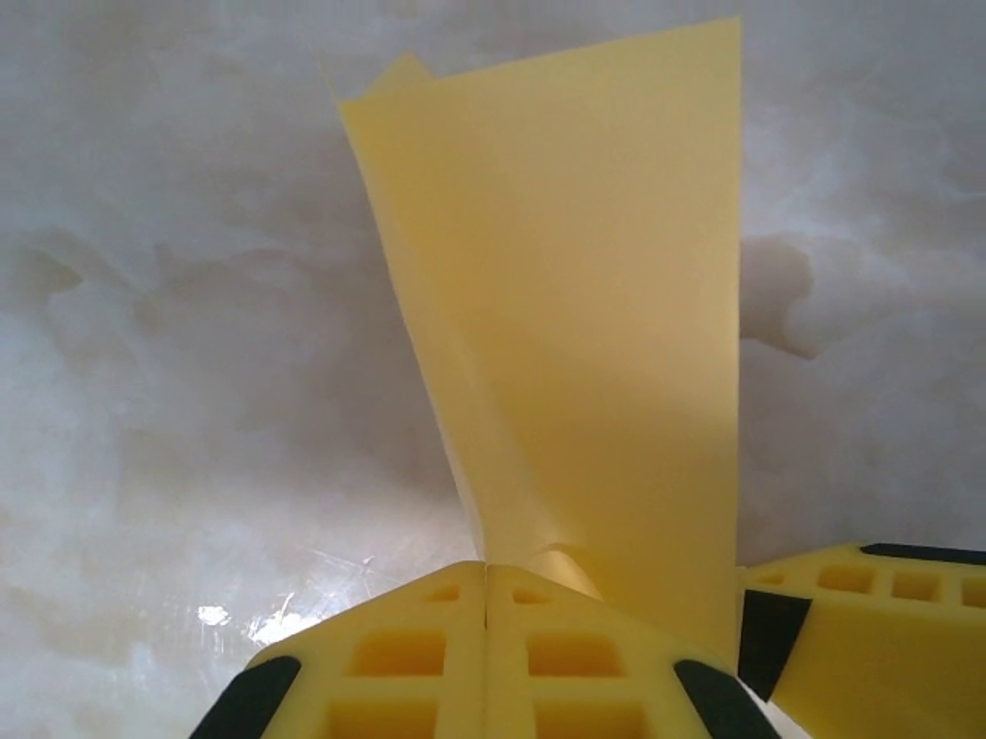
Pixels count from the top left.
- How far is the fingertip position from the creased yellow paper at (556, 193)? Report lengths in inches. Roughly is fine.
- The fingertips are 3 in from the creased yellow paper.
